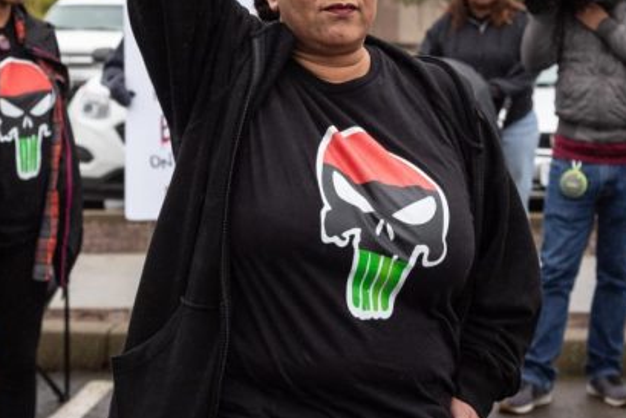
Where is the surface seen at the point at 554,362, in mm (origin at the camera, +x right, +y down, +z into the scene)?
(1123, 709, 6049)

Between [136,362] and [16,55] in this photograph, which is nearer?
[136,362]

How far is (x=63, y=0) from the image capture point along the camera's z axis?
1520 centimetres

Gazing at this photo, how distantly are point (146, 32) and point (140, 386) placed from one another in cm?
63

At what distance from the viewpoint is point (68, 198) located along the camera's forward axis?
430 cm

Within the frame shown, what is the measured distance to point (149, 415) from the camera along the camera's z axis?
225cm

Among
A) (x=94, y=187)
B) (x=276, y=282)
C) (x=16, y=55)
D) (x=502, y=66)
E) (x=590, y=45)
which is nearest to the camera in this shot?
(x=276, y=282)

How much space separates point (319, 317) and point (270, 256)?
13 cm

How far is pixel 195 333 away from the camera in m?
2.23

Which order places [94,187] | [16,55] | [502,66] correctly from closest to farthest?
[16,55]
[502,66]
[94,187]

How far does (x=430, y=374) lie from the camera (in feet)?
7.62

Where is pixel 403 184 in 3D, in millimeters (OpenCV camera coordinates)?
(160, -44, 2291)

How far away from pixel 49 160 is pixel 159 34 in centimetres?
203

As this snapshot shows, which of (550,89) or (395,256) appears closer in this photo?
(395,256)

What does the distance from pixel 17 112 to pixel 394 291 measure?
2.21m

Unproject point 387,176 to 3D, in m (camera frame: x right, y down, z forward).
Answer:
(0.13, -0.06, 2.28)

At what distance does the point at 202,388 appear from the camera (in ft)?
7.30

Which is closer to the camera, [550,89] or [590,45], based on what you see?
[590,45]

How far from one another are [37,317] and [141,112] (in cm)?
199

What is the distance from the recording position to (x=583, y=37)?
553 centimetres

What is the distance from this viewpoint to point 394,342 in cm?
227

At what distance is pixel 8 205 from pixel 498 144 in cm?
209

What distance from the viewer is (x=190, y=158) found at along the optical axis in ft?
7.53
